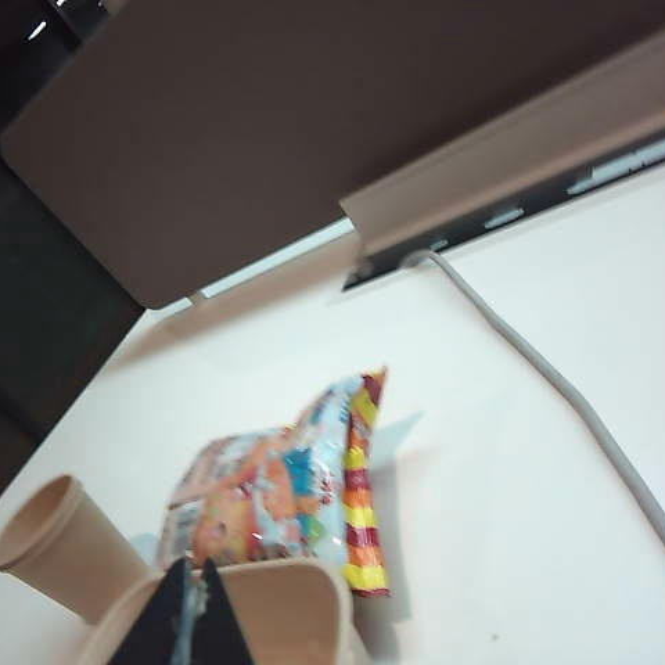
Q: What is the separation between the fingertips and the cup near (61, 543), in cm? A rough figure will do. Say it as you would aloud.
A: thirty-six centimetres
